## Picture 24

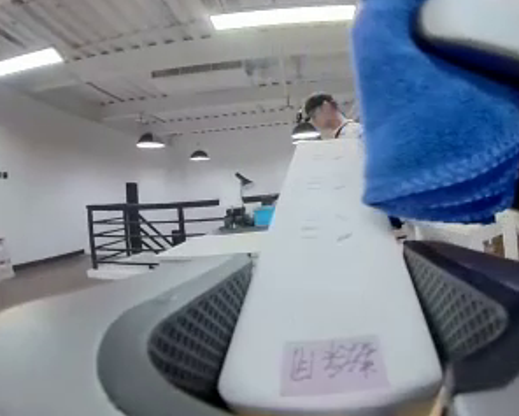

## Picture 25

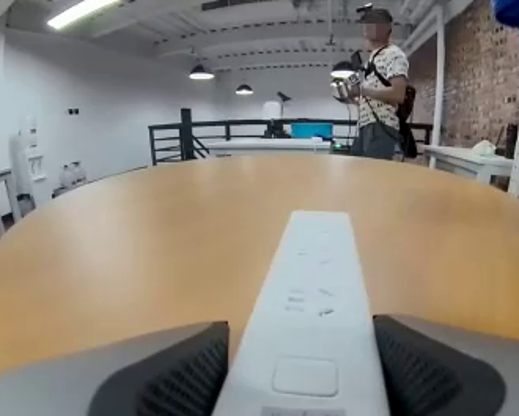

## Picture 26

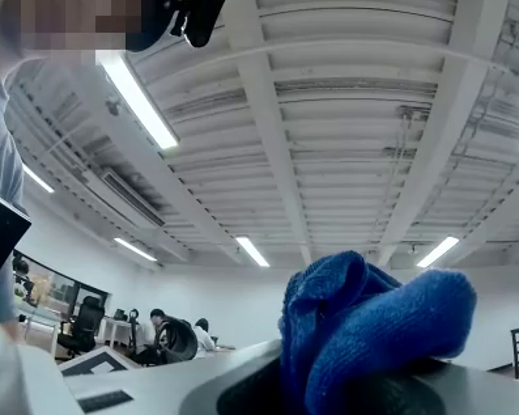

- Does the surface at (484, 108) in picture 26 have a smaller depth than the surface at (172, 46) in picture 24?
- Yes
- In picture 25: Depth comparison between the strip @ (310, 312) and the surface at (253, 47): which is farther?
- The surface at (253, 47)
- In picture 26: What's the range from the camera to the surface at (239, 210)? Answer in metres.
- 3.40 meters
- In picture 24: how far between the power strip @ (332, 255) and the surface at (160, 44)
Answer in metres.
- 3.65 meters
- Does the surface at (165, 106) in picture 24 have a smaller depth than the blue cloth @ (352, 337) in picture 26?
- No
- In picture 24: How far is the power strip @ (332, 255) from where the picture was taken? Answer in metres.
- 0.11 meters
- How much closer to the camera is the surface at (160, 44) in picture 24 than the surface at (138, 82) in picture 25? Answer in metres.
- 1.21 meters
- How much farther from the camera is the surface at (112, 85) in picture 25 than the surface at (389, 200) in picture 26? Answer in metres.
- 1.22 meters
